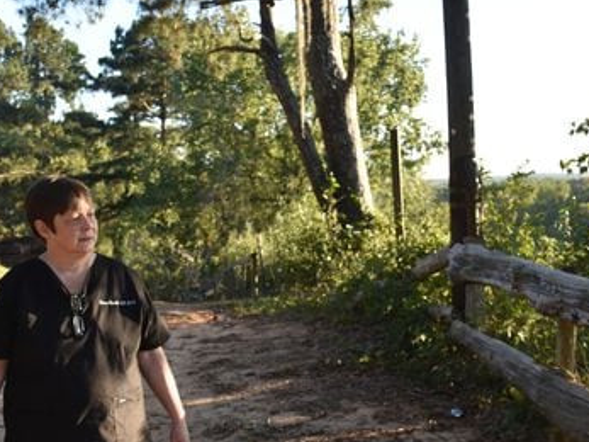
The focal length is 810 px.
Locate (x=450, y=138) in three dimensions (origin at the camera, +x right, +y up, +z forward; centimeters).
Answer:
(153, 79, 809)

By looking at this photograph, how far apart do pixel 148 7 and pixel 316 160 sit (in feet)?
15.4

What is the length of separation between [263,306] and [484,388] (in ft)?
23.2

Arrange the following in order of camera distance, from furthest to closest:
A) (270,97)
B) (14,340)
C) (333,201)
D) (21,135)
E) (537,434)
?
(21,135) > (270,97) > (333,201) > (537,434) > (14,340)

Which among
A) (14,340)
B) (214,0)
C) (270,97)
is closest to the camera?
(14,340)

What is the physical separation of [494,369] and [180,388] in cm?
330

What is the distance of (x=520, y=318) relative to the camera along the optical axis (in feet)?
23.6

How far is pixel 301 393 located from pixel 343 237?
641 cm

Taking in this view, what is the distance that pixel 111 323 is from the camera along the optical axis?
3.11 m

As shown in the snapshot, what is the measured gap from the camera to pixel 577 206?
8.58m

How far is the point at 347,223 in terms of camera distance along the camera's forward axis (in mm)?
14185

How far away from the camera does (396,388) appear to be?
24.1 feet

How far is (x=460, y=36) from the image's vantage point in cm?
792

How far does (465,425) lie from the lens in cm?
618

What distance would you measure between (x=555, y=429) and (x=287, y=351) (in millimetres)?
4558

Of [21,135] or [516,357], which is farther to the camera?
[21,135]

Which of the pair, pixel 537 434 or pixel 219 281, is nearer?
pixel 537 434

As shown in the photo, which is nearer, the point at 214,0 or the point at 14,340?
the point at 14,340

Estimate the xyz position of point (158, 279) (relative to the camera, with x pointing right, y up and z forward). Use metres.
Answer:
(-3.35, -1.46, 20.04)

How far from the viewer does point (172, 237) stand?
2963 centimetres

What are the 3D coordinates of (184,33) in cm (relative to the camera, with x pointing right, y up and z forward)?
(-237, 399, 1795)

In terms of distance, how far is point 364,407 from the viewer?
22.6ft

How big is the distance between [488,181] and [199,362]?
4.05 metres
